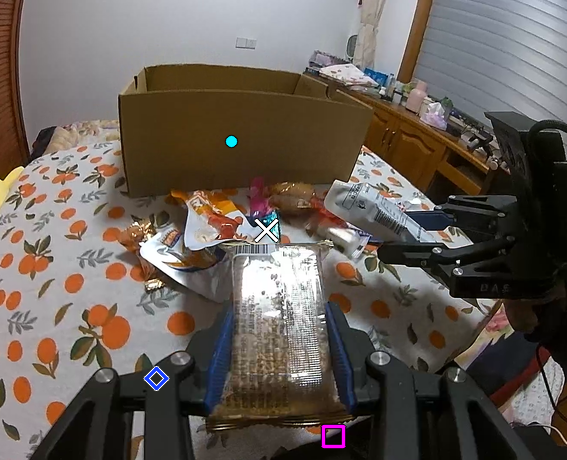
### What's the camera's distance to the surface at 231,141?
roughly 268 millimeters

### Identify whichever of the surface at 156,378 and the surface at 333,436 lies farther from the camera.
the surface at 333,436

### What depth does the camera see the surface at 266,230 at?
roughly 239 millimeters

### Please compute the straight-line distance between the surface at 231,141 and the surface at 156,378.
roughly 249 millimeters

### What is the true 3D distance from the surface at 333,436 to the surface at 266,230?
roughly 178 millimeters

